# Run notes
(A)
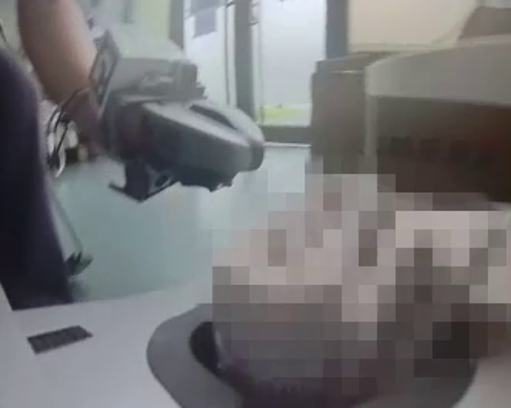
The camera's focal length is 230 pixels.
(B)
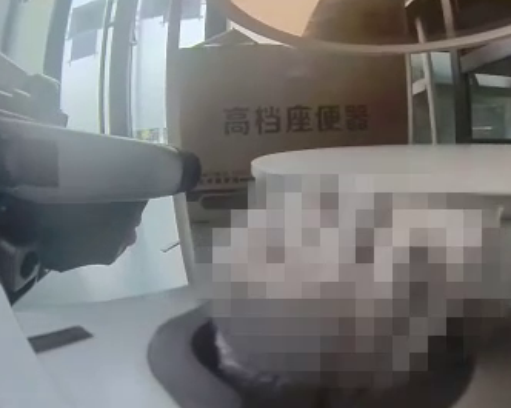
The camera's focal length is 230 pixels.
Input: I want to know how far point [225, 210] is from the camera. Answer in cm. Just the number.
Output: 66.6
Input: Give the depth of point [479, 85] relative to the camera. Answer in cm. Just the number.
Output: 73.8
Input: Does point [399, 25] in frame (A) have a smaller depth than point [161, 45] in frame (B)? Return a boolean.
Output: true
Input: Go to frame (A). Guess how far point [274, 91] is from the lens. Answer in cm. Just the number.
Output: 172.4
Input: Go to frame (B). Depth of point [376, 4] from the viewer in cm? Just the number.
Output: 47.0
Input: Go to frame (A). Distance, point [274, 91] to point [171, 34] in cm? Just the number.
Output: 133.2
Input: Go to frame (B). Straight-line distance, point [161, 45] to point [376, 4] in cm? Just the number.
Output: 162.7
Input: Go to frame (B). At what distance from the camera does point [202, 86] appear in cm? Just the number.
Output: 58.3
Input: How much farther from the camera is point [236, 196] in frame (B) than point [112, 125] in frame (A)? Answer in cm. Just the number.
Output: 44.5
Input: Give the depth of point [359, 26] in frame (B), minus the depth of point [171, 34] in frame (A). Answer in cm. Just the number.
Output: -149.0
